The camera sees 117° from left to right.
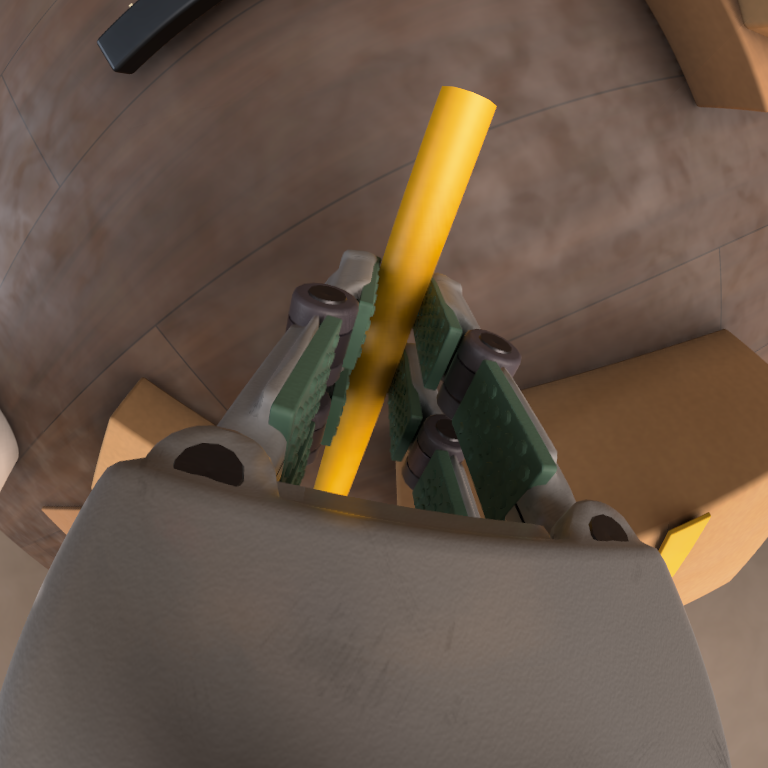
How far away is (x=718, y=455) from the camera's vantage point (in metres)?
0.143

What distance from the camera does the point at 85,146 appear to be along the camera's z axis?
14.2 cm

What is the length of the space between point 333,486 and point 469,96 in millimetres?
163

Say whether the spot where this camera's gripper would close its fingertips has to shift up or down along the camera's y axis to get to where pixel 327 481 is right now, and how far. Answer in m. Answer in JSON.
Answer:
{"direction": "down", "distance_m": 0.058}

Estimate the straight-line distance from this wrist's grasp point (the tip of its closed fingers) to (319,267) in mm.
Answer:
92

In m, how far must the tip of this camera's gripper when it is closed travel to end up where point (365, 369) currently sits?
0.012

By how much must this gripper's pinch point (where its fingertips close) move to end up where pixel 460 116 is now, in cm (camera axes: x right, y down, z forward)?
(2.1, -6.2, -4.3)

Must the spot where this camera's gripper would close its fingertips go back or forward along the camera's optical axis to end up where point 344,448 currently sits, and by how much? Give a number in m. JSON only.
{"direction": "forward", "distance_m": 0.028}

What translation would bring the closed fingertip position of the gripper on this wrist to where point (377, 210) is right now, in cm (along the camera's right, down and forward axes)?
(-0.3, -7.6, 5.1)

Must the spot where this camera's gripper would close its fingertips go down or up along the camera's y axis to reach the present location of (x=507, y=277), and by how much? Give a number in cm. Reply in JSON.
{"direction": "up", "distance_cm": 4.7}

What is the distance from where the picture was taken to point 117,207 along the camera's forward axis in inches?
6.61

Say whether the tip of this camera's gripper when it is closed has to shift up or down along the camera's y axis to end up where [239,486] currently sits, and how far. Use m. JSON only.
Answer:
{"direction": "down", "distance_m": 0.024}

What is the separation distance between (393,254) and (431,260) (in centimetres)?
1.2

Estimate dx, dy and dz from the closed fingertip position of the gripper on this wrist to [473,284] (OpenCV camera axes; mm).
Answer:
(50, -43, 75)

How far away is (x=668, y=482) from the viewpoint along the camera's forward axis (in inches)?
5.82

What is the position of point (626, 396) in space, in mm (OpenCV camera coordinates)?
(152, 8, 203)

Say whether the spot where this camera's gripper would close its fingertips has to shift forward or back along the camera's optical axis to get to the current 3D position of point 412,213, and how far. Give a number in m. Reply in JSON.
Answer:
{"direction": "back", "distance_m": 0.024}

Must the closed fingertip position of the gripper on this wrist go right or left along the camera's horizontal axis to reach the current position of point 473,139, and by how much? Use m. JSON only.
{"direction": "right", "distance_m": 0.026}

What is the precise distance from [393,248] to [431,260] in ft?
0.041

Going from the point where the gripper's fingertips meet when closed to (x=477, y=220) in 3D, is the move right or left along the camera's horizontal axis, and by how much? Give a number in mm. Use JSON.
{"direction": "right", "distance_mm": 49}
